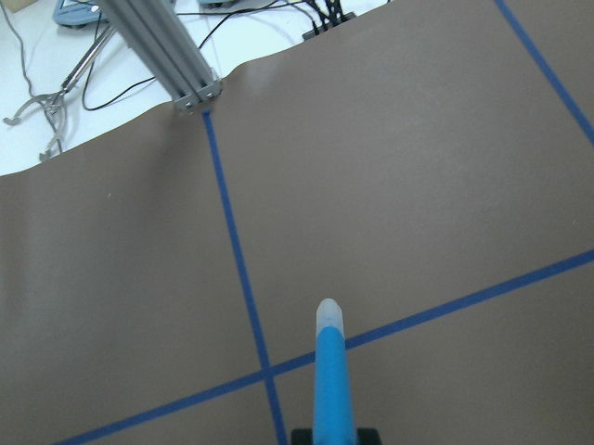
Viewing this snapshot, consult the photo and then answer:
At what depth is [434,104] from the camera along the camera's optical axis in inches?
19.87

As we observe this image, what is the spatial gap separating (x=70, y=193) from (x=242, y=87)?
0.952ft

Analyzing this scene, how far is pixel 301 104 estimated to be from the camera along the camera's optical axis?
0.558m

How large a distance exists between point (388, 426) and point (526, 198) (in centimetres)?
26.4

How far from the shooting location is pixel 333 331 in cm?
20.7

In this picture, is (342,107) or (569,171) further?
(342,107)

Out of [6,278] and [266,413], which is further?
[6,278]

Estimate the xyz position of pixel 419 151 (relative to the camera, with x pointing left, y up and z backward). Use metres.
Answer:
(-0.140, 0.079, -0.488)

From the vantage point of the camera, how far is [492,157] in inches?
18.22

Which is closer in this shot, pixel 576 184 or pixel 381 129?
pixel 576 184

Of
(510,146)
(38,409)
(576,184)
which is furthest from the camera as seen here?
(38,409)

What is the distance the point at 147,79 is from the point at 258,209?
462 mm

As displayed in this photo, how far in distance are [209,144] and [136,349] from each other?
0.273 metres

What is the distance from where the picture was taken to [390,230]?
46.4cm

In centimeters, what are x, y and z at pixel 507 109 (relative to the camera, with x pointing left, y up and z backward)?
(-23.4, 12.4, -47.8)

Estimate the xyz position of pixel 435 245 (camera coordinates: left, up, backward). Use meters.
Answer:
(-0.144, -0.025, -0.445)

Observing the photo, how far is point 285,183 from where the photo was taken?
52.1 cm

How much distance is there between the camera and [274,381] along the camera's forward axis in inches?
17.26

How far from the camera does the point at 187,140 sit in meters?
0.588

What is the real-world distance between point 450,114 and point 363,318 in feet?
0.837

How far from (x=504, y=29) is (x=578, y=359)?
0.381 meters

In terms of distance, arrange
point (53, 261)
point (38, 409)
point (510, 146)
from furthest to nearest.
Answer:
point (53, 261), point (38, 409), point (510, 146)

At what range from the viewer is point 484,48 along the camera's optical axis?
514 mm
